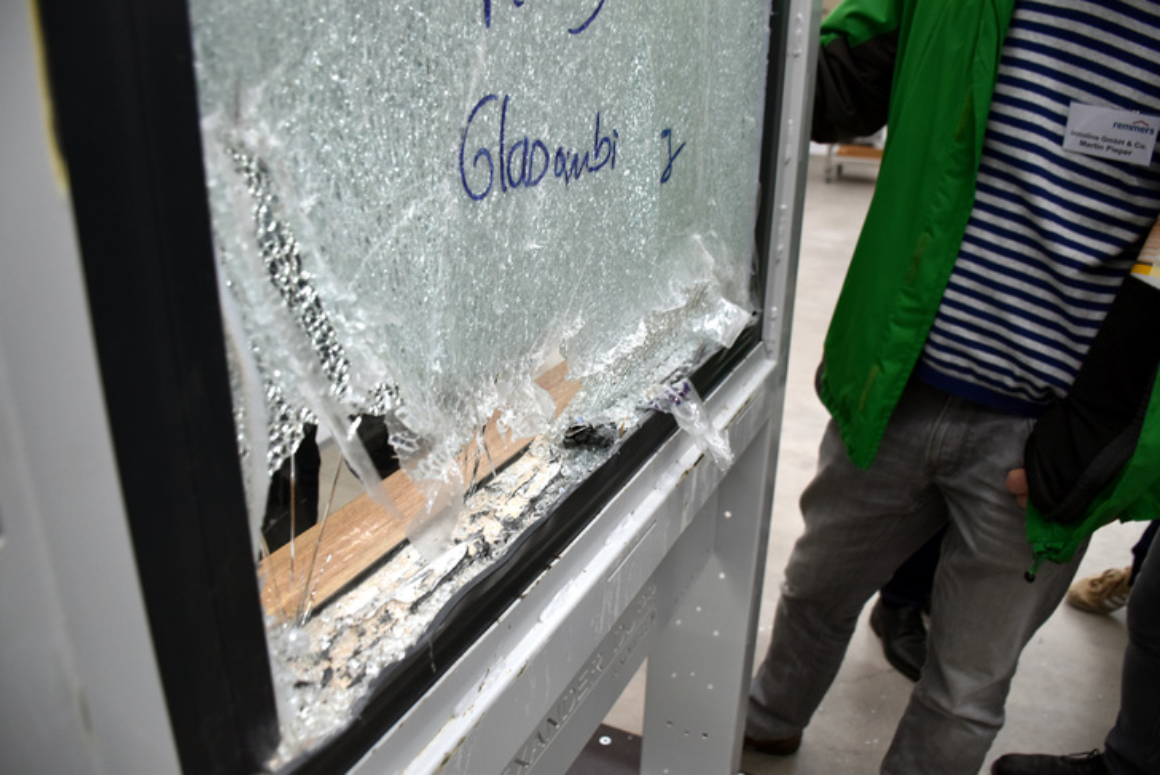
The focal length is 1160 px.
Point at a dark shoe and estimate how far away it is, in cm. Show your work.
Pixel: (901, 637)
Edges: (880, 598), (917, 680)
Size in pixels = √((917 - 880)² + (680 - 598)²) = 90 px
Real size ≈ 13.6 cm
Depth = focal length · real size / size in pixels = 1160 · 13.6 / 90 = 175.3 cm
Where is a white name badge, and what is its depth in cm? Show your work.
Pixel: (1111, 133)
Edges: (1068, 126), (1154, 141)
Size in pixels = √((1154 - 1068)² + (141 - 126)²) = 87 px
Real size ≈ 8.2 cm
Depth = focal length · real size / size in pixels = 1160 · 8.2 / 87 = 109.3 cm
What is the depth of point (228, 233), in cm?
60.9
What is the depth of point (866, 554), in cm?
137.9
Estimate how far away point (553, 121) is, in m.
0.77
